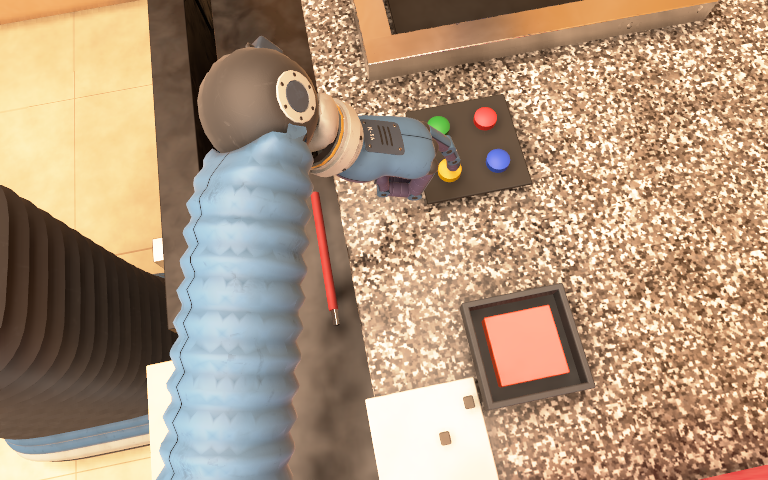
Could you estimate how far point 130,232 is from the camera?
165.3 cm

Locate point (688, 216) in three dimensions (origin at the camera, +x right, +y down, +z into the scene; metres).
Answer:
(0.364, -0.028, 0.636)

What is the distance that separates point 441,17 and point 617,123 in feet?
0.90

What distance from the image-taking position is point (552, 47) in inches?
28.38

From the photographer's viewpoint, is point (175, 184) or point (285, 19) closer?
point (175, 184)

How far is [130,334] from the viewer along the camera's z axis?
3.350ft

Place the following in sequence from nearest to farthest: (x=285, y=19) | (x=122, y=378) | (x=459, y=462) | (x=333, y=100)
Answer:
1. (x=333, y=100)
2. (x=459, y=462)
3. (x=285, y=19)
4. (x=122, y=378)

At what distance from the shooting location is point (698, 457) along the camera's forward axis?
0.55m

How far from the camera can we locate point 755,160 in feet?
2.16

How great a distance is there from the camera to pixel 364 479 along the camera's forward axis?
1.956 feet

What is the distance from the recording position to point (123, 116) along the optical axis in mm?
1793

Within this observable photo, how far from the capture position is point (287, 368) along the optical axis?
349mm

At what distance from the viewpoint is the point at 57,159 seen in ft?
5.73

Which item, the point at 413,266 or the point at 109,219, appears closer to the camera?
the point at 413,266

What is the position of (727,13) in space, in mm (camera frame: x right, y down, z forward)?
(473, -312, 732)

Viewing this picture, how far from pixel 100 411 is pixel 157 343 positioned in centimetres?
17.0

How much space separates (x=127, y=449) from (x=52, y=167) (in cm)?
95.3

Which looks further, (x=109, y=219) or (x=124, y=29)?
(x=124, y=29)

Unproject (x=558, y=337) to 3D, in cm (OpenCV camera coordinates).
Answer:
(18.6, 10.4, 56.7)

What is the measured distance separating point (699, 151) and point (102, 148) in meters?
1.73

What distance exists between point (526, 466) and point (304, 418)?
0.25m

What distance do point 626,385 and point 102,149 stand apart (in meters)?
1.74

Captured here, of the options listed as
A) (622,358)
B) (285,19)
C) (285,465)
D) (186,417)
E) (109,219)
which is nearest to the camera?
(186,417)
